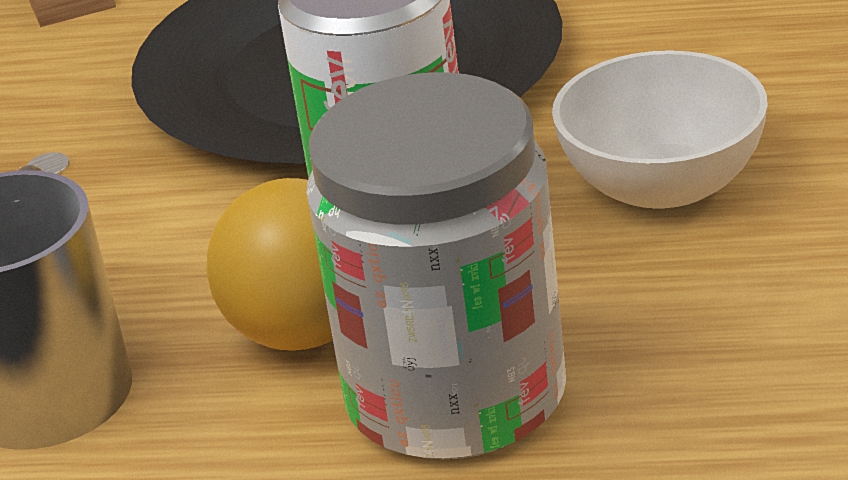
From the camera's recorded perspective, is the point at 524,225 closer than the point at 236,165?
Yes

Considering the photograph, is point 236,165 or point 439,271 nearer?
point 439,271

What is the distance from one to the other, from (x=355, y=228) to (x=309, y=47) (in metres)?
0.11

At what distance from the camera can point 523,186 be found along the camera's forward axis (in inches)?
25.82

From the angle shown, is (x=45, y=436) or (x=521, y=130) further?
(x=45, y=436)

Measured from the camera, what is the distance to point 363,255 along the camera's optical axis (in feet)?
2.13

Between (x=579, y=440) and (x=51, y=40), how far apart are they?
42.6 centimetres

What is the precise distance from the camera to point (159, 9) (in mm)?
1016

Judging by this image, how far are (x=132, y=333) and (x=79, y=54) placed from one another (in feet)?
0.81

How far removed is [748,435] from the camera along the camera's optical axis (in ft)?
2.28

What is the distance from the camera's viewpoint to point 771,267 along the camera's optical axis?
774 millimetres

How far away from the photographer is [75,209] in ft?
2.41

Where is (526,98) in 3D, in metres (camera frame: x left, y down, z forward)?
(-0.047, -0.066, 0.901)

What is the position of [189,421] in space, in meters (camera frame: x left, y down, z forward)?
(0.089, 0.069, 0.737)

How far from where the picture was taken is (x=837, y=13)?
93.3 cm

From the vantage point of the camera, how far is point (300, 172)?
34.31 inches

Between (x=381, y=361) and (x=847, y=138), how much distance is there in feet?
0.90
